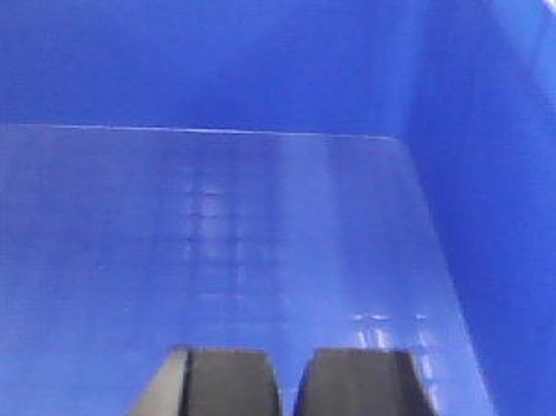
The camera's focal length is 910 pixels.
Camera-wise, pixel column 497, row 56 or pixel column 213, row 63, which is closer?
Pixel column 497, row 56
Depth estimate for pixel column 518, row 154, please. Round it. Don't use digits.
Thirty-five centimetres
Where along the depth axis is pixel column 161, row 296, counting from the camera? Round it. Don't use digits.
Forty-two centimetres
